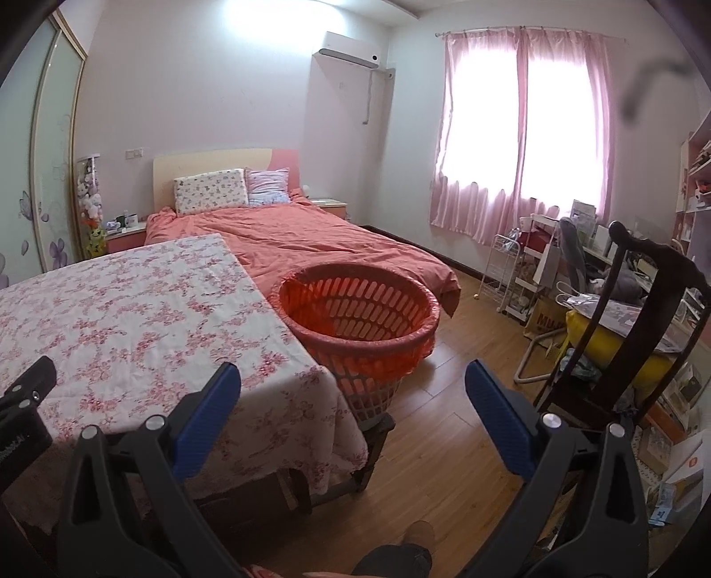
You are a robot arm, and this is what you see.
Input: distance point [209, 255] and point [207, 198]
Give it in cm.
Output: Close to 192.8 cm.
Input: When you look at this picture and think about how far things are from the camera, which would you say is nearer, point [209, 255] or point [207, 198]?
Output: That's point [209, 255].
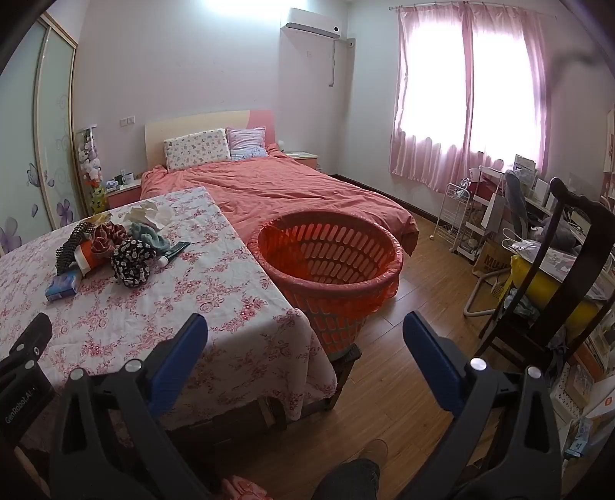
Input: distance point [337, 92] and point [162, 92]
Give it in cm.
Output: Close to 234.0 cm.
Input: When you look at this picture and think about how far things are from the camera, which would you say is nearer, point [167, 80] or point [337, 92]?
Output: That's point [167, 80].
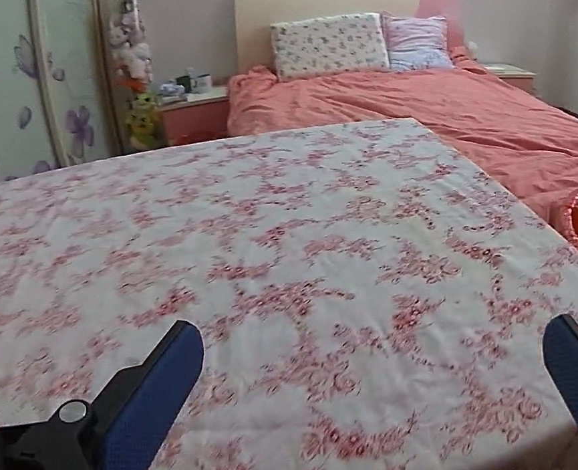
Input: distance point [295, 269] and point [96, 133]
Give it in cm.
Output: Close to 232.1 cm.
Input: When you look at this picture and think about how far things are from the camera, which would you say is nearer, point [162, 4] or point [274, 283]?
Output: That's point [274, 283].
